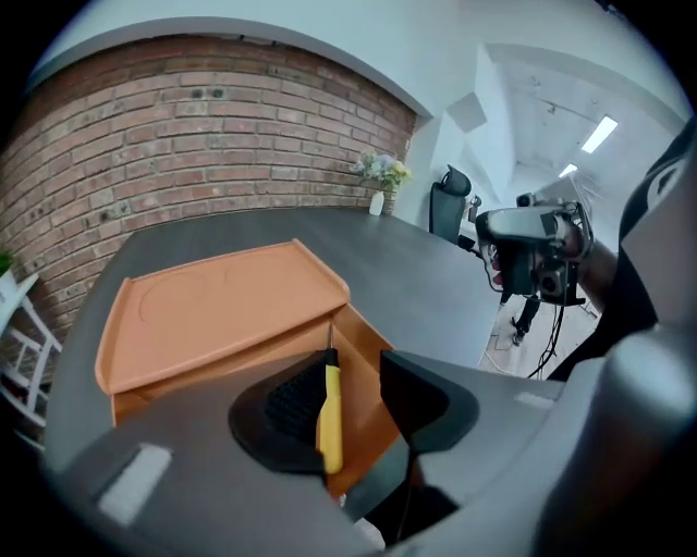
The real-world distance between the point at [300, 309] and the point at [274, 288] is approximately 39 millimeters.
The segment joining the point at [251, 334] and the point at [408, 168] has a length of 1181 millimeters.
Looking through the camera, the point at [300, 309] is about 149 millimeters away.
